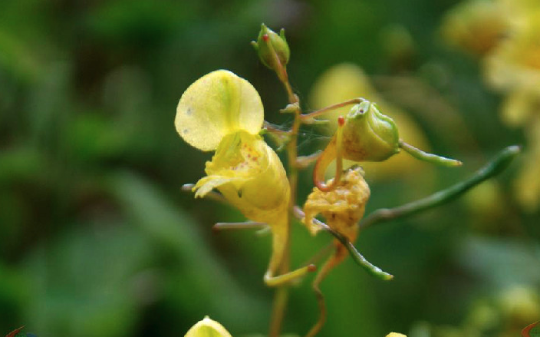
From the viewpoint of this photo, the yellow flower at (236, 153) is 168 mm away.
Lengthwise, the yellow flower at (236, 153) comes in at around 29 mm.
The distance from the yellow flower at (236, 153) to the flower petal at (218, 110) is 7 mm.
